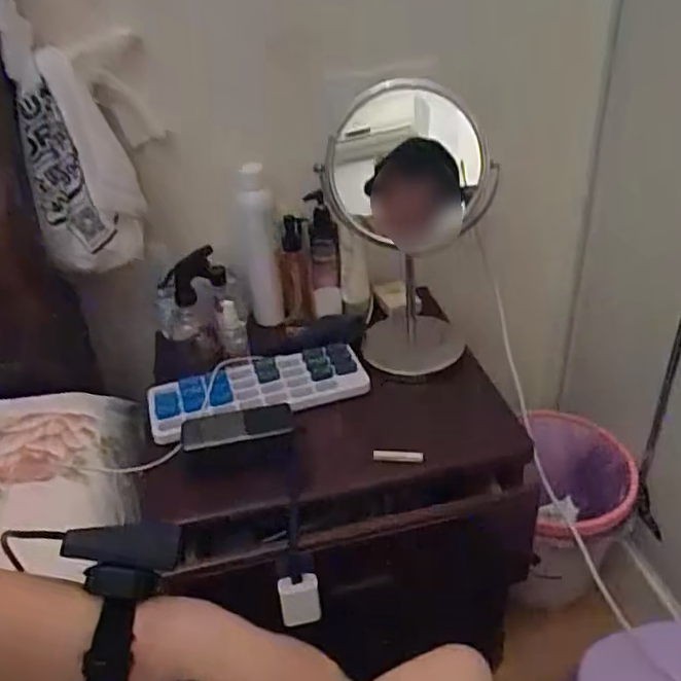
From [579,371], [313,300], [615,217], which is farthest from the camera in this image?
[579,371]

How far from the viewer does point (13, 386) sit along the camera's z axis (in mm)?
871

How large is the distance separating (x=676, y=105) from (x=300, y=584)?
792 mm

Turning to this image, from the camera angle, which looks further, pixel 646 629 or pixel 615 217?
pixel 615 217

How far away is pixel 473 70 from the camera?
1.983 feet

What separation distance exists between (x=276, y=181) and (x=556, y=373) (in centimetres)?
93.8

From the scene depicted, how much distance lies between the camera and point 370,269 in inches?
39.83

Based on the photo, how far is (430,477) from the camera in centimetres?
78.0

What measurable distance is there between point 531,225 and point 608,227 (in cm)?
13.9

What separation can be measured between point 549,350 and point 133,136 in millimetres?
1044

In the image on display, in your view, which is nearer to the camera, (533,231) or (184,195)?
(184,195)

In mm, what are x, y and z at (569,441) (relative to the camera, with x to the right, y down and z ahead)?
(412, 183, 1179)

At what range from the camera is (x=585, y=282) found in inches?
51.86

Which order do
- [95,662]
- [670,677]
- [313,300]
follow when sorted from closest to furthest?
1. [95,662]
2. [670,677]
3. [313,300]

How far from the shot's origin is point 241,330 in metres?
0.919

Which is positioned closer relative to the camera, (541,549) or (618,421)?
(541,549)

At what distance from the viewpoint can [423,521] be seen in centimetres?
74.4

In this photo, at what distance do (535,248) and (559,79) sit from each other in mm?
600

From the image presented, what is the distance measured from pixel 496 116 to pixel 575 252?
22.38 inches

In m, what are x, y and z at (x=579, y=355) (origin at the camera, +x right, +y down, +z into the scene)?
(0.553, 0.034, 1.513)

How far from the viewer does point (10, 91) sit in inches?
30.47

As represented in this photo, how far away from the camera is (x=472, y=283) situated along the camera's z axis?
1.437 m

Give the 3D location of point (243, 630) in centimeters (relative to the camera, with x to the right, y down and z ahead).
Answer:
(-6.1, 18.1, 41.0)
